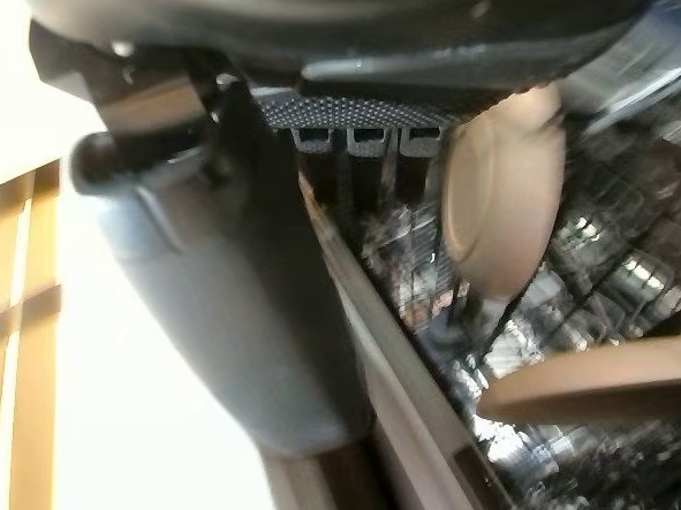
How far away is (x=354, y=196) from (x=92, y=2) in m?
0.115

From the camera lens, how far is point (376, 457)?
9.2 cm

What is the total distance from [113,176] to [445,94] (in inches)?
2.32

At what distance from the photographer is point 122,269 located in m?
0.065

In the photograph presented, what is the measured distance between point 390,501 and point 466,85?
102mm

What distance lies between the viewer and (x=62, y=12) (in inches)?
1.82

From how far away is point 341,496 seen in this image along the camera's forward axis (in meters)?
0.089

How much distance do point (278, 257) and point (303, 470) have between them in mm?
58

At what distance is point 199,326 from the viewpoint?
0.229ft

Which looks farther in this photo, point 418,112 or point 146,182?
point 418,112

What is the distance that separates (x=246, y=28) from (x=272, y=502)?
0.100 meters

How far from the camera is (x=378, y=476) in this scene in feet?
0.299

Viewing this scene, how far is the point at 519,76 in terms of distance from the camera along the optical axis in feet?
0.211

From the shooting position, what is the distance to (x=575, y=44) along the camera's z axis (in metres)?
0.059

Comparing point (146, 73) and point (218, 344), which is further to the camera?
point (218, 344)

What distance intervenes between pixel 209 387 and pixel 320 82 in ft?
0.233

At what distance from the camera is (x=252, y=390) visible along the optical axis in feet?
0.258

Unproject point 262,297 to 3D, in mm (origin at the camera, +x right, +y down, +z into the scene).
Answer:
(-15, 8, 67)

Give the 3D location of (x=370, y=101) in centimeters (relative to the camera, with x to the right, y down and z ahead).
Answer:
(0.6, -3.0, 7.0)

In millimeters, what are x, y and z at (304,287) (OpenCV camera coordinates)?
(-8, 7, 74)

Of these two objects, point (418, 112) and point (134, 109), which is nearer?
point (134, 109)
